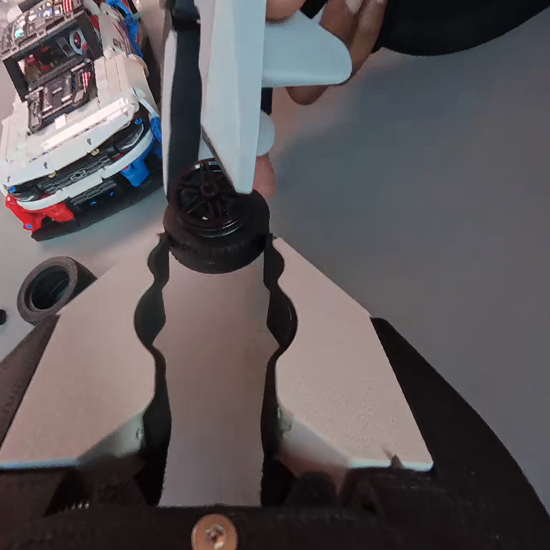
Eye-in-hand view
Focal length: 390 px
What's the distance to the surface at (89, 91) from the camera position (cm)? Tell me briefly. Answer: Roughly 23.8 cm from the viewpoint.
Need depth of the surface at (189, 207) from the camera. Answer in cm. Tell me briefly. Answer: Around 13.4 cm.
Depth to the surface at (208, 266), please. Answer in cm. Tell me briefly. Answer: 14.2 cm, roughly.
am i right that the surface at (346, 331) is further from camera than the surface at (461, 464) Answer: yes
